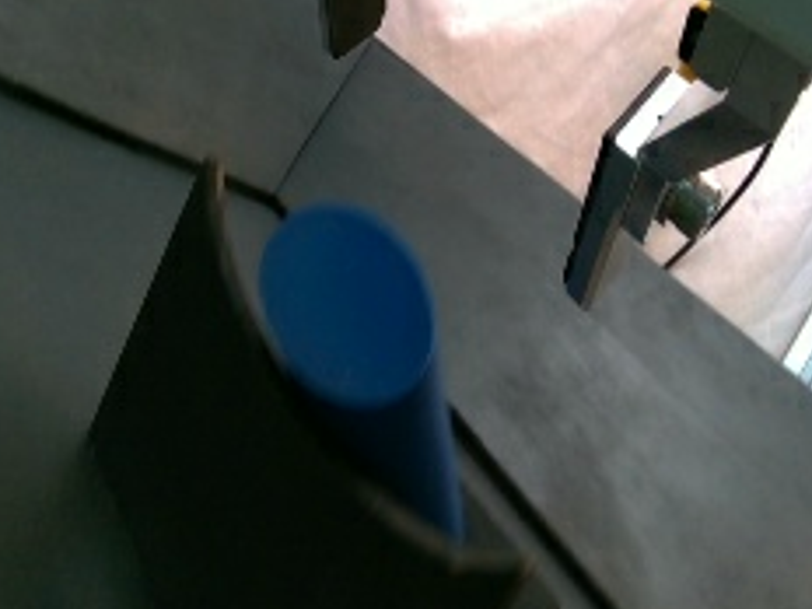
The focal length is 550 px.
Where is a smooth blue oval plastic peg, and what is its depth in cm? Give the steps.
Position in the image: (348, 306)
Edge pixels: (309, 398), (435, 356)
Apparent size = sqrt((435 - 309)^2 + (398 - 356)^2) = 133 px
True size ≈ 2.9 cm
Depth = focal length * true size / apparent size = 550 * 2.9 / 133 = 12.0 cm
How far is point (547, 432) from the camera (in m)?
0.346
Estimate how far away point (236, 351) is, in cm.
14.0
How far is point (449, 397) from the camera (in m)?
0.358
